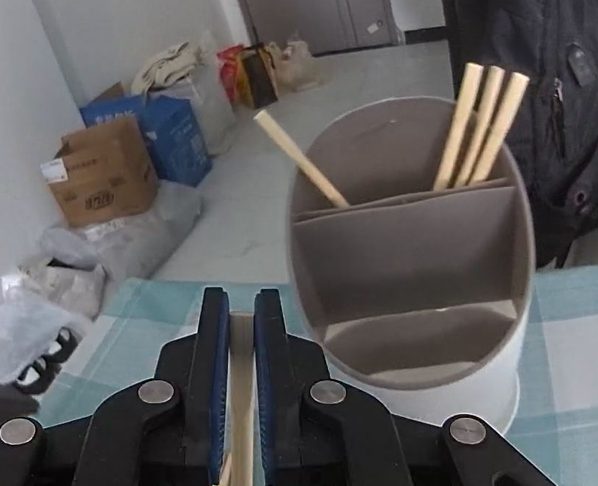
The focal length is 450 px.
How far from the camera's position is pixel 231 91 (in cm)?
191.2

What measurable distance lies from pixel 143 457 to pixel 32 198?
126.9cm

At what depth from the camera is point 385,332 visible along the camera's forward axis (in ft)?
0.641

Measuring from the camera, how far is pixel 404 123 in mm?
218

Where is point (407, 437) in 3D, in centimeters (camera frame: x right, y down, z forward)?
(2.1, 3.7, 7.8)

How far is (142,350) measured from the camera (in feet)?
1.181

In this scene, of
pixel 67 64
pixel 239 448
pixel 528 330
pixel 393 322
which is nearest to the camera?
pixel 239 448

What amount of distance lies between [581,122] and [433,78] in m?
1.536

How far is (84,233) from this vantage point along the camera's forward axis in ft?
3.713

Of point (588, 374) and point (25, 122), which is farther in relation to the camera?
point (25, 122)

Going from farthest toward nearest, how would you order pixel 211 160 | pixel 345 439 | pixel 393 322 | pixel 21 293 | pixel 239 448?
pixel 211 160, pixel 21 293, pixel 393 322, pixel 239 448, pixel 345 439

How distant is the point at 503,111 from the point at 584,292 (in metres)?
0.203

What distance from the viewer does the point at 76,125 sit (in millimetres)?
1257

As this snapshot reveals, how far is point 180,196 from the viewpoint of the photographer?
1.269m

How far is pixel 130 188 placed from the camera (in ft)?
3.673

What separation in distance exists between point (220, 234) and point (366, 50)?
5.088 ft

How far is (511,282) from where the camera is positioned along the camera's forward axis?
195mm

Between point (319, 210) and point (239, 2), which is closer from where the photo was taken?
point (319, 210)

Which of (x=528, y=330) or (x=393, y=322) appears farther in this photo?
(x=528, y=330)

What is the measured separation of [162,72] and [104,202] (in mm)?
511

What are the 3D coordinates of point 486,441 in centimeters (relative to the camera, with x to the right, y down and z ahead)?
(3.5, 3.6, 7.2)

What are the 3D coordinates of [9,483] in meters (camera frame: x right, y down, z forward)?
(-0.043, 0.039, 0.053)

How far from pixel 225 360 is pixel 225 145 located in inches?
64.09
